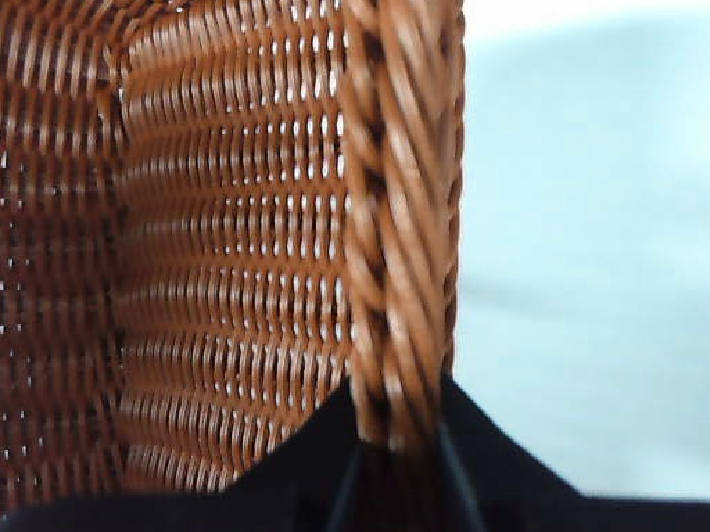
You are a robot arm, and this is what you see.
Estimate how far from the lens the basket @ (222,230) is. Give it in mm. Around 223 millimetres
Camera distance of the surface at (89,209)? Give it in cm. Around 25.6 centimetres
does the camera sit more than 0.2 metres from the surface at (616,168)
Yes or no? Yes
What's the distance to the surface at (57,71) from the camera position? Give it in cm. Around 24.6 centimetres
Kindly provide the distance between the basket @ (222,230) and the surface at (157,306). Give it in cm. Around 4.5 centimetres
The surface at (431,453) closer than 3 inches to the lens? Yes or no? No
